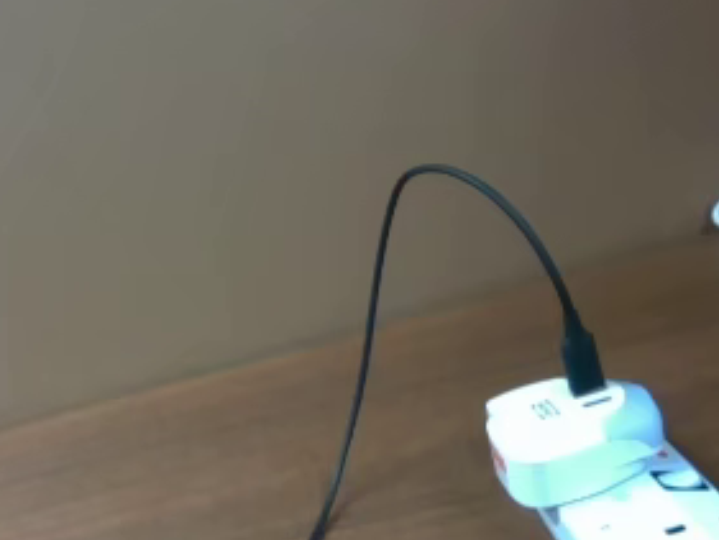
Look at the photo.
A gripper closing on the white adapter needs an opening of about 7 centimeters.
The depth of the white adapter is 34 centimeters.
